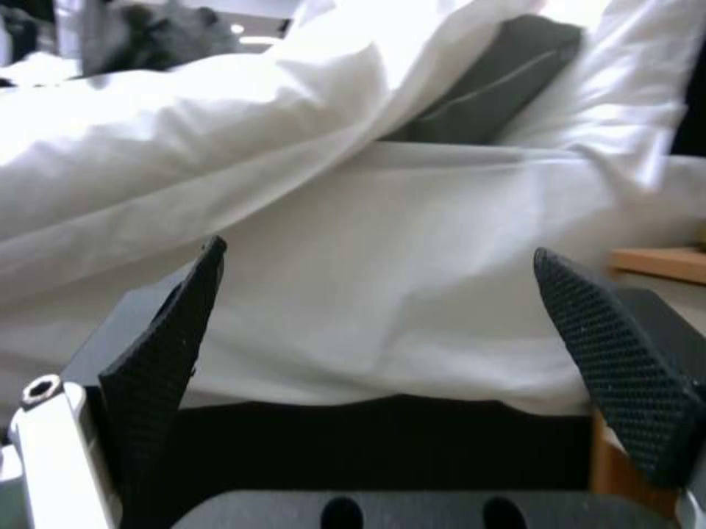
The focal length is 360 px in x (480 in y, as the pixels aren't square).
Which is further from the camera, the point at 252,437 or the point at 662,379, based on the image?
the point at 252,437

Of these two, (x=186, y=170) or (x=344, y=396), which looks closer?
(x=186, y=170)

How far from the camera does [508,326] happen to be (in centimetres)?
45.7

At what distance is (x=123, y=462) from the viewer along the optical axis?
0.073m

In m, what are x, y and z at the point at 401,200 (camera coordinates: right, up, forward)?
(0.057, 0.056, 0.425)

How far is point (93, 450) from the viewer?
0.222 feet

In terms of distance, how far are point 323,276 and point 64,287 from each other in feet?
0.770

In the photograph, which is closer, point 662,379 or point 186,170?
point 662,379

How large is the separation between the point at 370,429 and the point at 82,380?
1.425 ft

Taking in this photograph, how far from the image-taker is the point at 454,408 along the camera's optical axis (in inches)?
19.32

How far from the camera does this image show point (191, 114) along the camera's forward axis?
1.029ft

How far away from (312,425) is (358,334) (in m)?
0.116

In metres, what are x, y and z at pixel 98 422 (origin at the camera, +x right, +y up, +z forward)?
(-0.051, -0.024, 0.070)

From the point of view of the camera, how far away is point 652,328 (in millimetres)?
80

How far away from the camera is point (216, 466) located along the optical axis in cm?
40.7

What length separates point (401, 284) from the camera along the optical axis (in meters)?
0.415

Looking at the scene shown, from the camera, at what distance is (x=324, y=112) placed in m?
0.374

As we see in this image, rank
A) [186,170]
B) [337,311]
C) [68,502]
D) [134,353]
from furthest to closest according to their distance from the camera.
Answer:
[337,311]
[186,170]
[134,353]
[68,502]

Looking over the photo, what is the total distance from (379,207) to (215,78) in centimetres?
19.7

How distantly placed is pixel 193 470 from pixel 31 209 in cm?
25.1

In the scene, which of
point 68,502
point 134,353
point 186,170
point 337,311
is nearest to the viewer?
point 68,502

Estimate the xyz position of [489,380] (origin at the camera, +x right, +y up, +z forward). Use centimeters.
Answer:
(17.6, -11.4, 46.1)

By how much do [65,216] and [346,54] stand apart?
0.947ft
